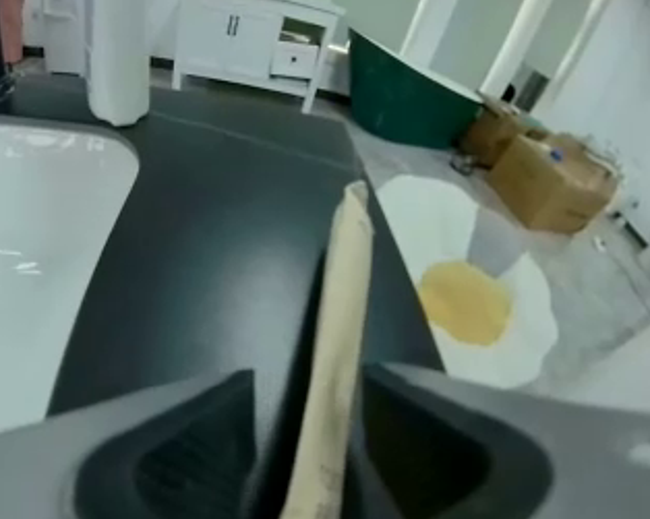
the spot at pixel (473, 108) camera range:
2.2 m
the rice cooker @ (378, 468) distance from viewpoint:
not visible
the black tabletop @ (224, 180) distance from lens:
0.2 m
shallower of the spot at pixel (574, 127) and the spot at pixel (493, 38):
the spot at pixel (493, 38)
